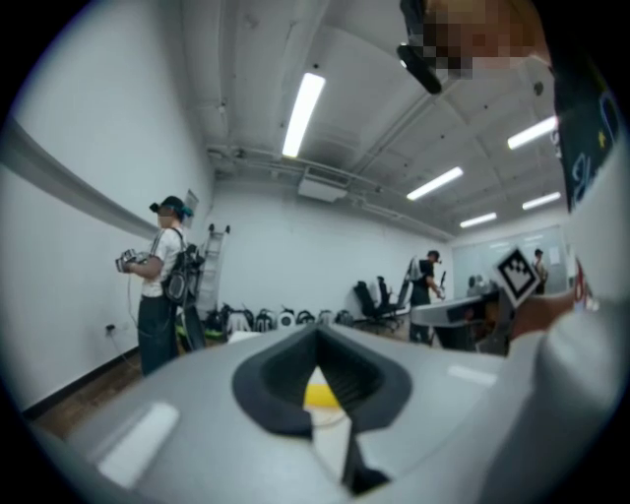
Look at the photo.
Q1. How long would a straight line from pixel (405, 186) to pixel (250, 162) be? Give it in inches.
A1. 144.8 inches

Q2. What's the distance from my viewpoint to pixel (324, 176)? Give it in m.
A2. 2.667 meters

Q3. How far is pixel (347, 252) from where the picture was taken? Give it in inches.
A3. 134.6 inches

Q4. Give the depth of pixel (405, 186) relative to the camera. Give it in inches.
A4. 133.3 inches

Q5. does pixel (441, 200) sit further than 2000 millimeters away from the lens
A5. yes

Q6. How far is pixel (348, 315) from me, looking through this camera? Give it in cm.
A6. 275.6 centimeters

